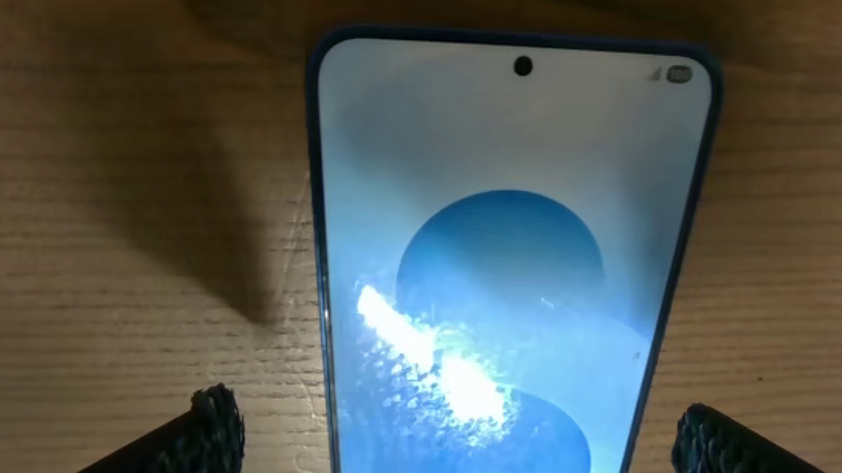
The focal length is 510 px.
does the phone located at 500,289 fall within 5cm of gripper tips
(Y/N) Y
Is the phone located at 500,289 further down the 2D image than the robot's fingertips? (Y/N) N
